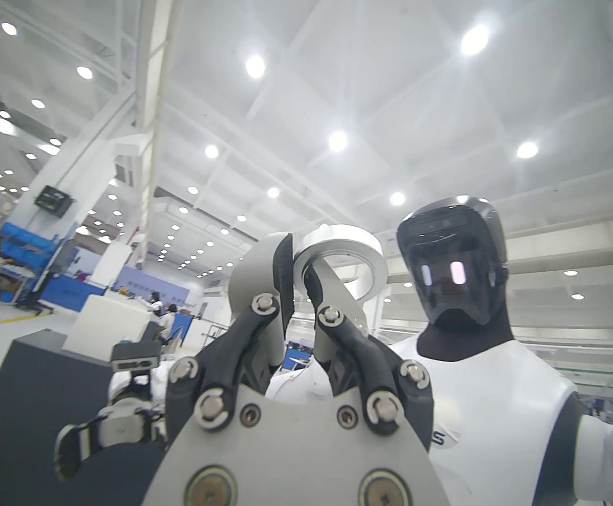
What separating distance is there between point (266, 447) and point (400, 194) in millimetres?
6322

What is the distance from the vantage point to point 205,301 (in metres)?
7.476

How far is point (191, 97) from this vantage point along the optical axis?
479.0cm

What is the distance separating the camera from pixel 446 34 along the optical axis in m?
3.148

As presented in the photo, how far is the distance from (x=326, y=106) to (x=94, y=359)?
5061 mm

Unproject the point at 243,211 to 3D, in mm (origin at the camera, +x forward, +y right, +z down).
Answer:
(7482, -1801, -1451)

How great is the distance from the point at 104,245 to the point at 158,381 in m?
8.919

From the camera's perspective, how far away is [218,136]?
5.406m

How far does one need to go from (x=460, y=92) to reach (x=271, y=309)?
533.5cm

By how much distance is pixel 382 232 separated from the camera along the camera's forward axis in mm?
6783

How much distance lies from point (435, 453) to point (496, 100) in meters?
5.459

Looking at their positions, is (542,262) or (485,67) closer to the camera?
(485,67)

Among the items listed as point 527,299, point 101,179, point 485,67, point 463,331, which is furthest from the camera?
point 527,299

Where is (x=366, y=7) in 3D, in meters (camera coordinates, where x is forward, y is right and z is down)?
(3.138, 1.004, -3.710)

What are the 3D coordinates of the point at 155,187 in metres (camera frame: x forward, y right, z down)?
(7.279, -4.656, -2.236)

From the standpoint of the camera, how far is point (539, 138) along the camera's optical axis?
3.803 metres

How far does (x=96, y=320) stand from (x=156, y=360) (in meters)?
0.882

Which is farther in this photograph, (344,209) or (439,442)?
(344,209)

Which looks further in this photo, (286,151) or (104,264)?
(104,264)

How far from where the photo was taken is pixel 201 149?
586.5cm

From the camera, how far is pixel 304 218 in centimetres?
710.5

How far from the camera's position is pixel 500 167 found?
4419mm

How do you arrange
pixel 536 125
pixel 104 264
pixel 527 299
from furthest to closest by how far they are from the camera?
pixel 104 264 → pixel 527 299 → pixel 536 125
